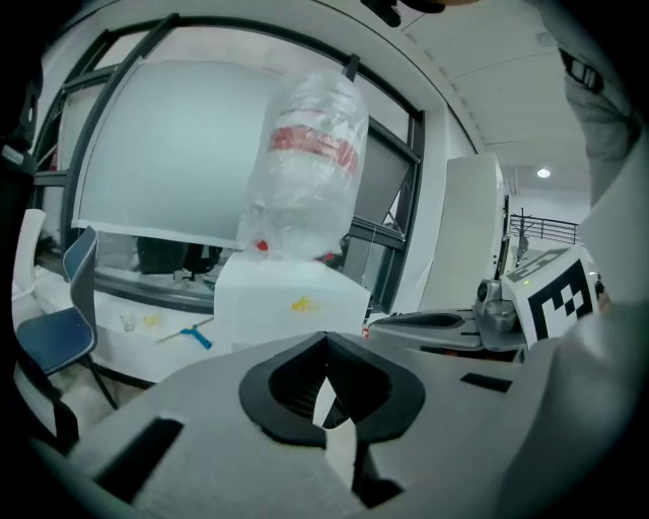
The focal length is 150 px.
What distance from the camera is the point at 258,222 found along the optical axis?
0.272 metres

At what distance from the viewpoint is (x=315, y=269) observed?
328 millimetres

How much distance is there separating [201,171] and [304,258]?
0.854 m

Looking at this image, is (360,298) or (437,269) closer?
(360,298)

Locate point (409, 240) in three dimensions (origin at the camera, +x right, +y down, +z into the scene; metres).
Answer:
(0.767, -0.152, 1.279)

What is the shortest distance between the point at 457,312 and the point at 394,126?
5.899 feet

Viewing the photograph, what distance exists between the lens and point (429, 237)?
44.21 inches

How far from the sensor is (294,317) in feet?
0.809

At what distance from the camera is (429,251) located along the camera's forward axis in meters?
1.107

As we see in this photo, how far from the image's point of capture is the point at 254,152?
2.418 ft

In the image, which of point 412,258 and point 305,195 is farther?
point 412,258

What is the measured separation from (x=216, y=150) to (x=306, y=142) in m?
0.803

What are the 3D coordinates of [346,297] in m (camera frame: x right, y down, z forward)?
(0.043, 0.078, 0.290)

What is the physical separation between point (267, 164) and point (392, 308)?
1476mm

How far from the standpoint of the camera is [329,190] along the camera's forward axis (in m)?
0.278

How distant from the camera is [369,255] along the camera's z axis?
1.669 m

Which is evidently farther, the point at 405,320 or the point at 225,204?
the point at 225,204
